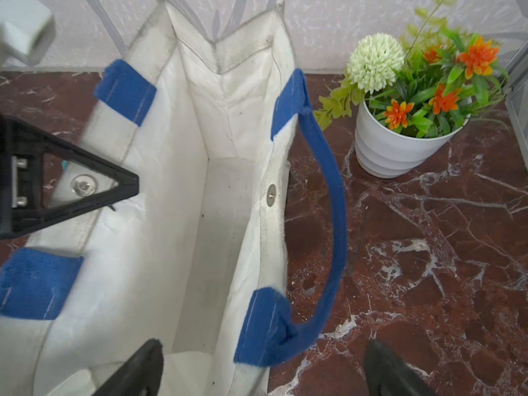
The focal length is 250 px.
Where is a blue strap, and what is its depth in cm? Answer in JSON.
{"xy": [123, 89], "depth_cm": 19.9}
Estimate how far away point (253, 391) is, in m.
0.127
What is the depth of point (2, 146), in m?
0.135
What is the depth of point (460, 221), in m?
0.369
